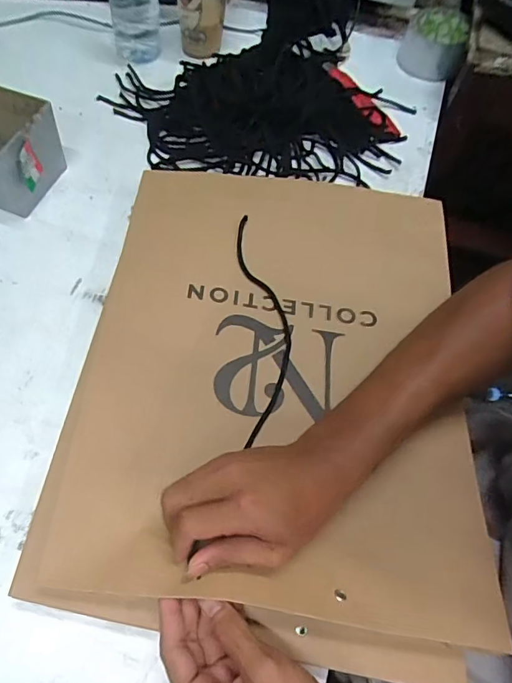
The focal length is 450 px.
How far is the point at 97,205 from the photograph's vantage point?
0.534 m

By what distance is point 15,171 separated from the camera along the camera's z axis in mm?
471

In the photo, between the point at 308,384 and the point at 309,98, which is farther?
the point at 309,98

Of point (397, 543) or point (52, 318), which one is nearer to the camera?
point (397, 543)

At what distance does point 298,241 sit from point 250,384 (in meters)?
0.162

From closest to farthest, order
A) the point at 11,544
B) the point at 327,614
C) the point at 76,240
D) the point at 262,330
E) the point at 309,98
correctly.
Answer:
1. the point at 327,614
2. the point at 11,544
3. the point at 262,330
4. the point at 76,240
5. the point at 309,98

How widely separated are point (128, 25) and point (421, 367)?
63.1cm

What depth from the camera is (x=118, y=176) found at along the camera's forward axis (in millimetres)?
561

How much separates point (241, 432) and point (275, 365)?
0.237 feet

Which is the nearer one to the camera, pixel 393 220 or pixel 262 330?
pixel 262 330

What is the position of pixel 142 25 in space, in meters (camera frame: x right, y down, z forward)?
(-0.166, -0.430, 0.662)

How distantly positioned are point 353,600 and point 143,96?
64.7 centimetres

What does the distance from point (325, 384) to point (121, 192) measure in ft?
1.117

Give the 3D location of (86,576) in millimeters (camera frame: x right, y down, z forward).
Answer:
(-120, 166, 282)

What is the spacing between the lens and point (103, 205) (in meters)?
0.536

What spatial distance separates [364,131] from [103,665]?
2.100 ft

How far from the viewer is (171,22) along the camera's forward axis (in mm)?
741

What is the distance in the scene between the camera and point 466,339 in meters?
0.375

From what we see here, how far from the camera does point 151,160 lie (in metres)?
0.586

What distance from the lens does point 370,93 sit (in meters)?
0.679

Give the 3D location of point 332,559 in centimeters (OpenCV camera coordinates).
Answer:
(5.4, 16.4, 32.8)

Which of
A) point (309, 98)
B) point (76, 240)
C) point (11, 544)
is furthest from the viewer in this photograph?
point (309, 98)

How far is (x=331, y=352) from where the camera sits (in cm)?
43.5
